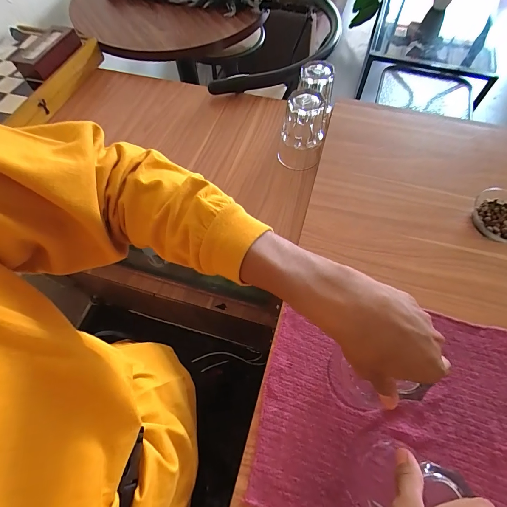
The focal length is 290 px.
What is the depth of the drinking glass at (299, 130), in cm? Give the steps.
Edges: (312, 90), (295, 170)
Physical size ≈ 16.0 cm
Size in pixels = √((312 − 295)² + (170 − 90)²) = 82 px
Depth = focal length × physical size ÷ size in pixels = 290 × 16.0 ÷ 82 = 56.6 cm
